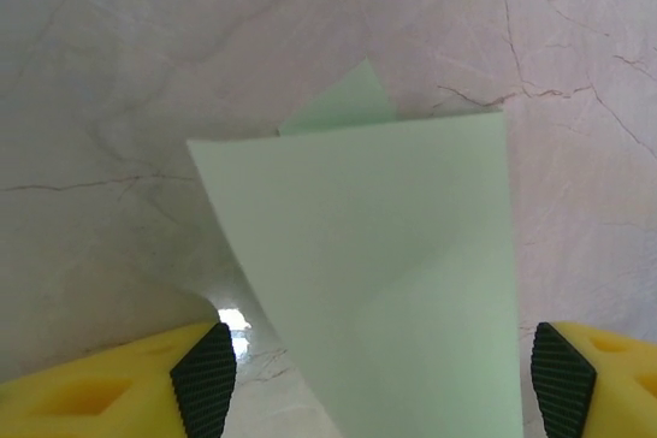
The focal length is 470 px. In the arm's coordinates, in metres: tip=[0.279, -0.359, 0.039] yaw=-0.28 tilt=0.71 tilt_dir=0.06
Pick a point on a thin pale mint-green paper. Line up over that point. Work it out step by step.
Thin pale mint-green paper: pixel (367, 232)
Where the gripper would land: (330, 308)
Offset right in the image ≈ 0.010 m
Offset up in the image ≈ 0.016 m
Image right, in the arm's axes = (cos(yaw), sin(yaw)) = (cos(-0.28), sin(-0.28)) = (0.961, -0.276)
Image up, in the arm's axes = (-sin(yaw), cos(yaw)) = (0.276, 0.961)
Move = offset right · image right + offset up · image up = 0.010 · (0.961, -0.276) + 0.016 · (0.276, 0.961) = (0.014, 0.013) m
New position = tip + move = (0.279, -0.359) + (0.014, 0.013) = (0.293, -0.346) m
Length of the move = √(0.014² + 0.013²) = 0.019 m
Lined up to begin with (within 0.02 m)? 0.019 < 0.02, so yes
